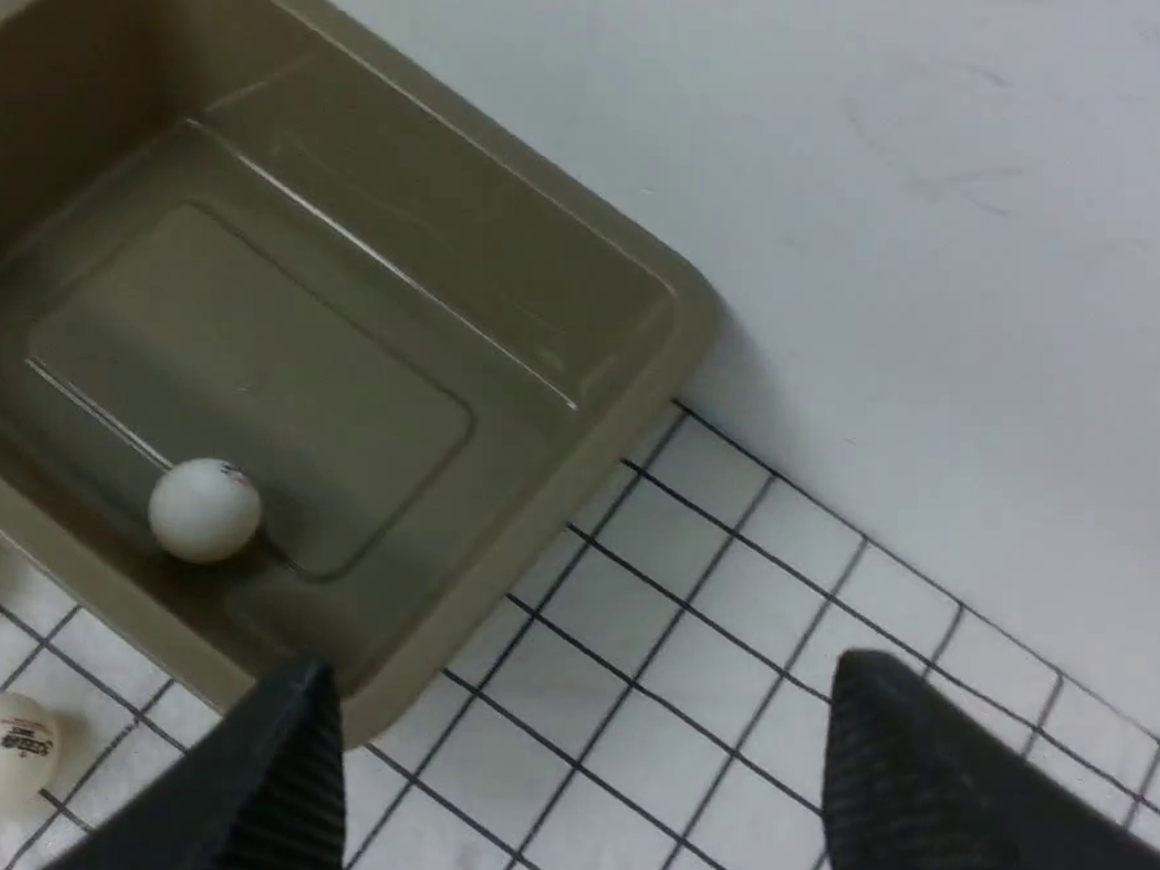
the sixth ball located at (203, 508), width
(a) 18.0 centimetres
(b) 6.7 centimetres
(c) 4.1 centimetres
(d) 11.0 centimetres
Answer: c
